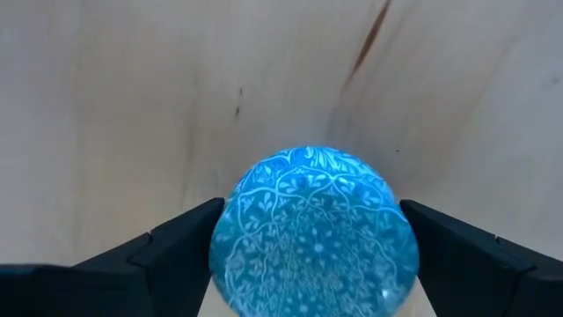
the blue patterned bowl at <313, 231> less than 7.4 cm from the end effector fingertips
yes
